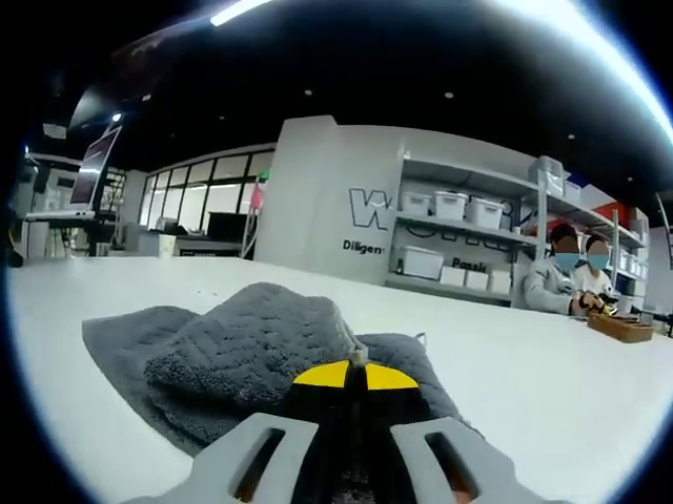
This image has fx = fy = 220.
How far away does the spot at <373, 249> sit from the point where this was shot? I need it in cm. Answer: 255.9 cm
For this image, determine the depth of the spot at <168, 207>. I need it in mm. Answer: 4168 mm
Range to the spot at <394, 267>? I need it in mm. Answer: 2458 mm
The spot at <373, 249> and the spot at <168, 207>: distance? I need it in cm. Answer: 529.5 cm
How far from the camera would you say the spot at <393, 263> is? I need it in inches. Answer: 97.4 in
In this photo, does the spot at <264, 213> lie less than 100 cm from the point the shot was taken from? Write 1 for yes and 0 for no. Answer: 0
